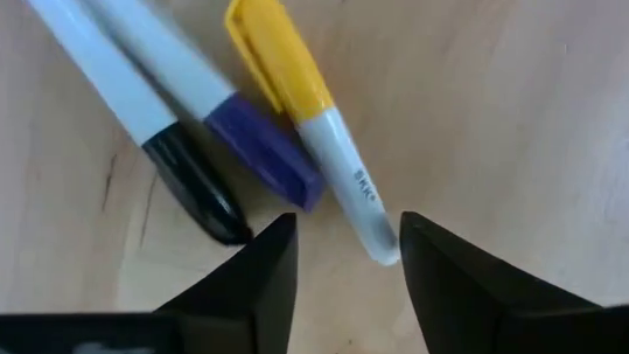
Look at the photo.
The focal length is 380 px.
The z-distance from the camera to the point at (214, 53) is 104 millimeters.
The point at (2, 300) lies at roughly 122 millimeters from the camera.
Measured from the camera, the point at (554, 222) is 120 millimeters away.
